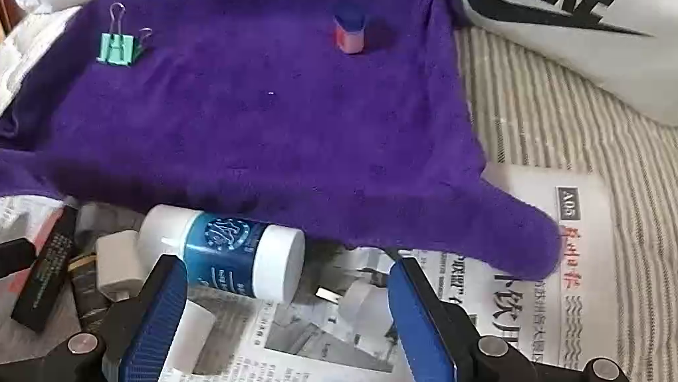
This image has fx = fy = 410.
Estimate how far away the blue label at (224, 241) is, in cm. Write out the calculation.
Physical span: about 3.3 cm
Edges: (216, 287), (229, 217)
Span in the image = sqrt((229 - 216)^2 + (287 - 217)^2) = 71 px
Depth = focal length * physical span / span in the image = 410 * 3.3 / 71 = 19.1 cm
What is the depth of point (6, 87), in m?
0.366
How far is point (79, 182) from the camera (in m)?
0.227
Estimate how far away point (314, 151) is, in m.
0.241
